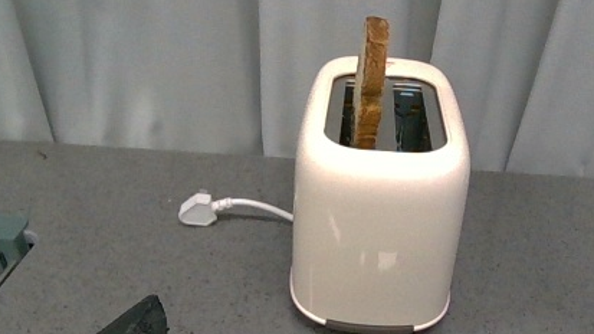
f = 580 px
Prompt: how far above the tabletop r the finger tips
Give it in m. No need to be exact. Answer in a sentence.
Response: The tool tip's height over the tabletop is 0.28 m.

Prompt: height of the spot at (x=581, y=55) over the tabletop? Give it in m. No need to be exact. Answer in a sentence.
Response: Relative to the tabletop, the height of the spot at (x=581, y=55) is 0.16 m.

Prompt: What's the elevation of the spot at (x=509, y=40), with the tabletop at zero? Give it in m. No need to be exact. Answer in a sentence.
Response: The spot at (x=509, y=40) is 0.17 m above the tabletop.

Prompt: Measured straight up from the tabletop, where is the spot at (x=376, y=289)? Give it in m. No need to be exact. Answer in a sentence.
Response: The spot at (x=376, y=289) is 0.06 m above the tabletop.

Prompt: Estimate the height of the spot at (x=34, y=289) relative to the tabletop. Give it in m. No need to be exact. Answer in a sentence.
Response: Relative to the tabletop, the height of the spot at (x=34, y=289) is 0.00 m.

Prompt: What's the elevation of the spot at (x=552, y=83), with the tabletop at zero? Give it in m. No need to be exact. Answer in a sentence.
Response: Measured up from the tabletop, the spot at (x=552, y=83) is at 0.13 m.

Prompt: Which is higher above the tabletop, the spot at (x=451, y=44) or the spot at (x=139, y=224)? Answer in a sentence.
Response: Of the spot at (x=451, y=44) and the spot at (x=139, y=224), the spot at (x=451, y=44) is higher.

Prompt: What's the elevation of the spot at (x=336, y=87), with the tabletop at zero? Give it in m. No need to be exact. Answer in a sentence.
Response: The spot at (x=336, y=87) is 0.17 m above the tabletop.

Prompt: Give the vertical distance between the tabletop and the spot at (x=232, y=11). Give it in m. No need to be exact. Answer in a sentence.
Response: Measured up from the tabletop, the spot at (x=232, y=11) is at 0.18 m.

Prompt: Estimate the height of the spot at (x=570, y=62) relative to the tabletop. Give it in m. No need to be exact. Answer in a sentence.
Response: Measured up from the tabletop, the spot at (x=570, y=62) is at 0.15 m.

